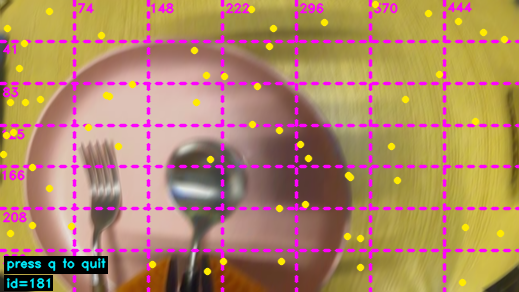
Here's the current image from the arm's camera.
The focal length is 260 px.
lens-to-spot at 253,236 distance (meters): 0.137
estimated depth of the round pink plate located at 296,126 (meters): 0.129
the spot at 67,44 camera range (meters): 0.154
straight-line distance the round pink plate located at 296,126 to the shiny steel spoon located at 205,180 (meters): 0.058
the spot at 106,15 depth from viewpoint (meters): 0.154
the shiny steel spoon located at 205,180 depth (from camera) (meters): 0.134
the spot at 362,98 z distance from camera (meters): 0.147
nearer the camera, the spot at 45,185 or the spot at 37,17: spot at 45,185
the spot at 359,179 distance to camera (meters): 0.145
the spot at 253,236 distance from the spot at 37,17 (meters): 0.301
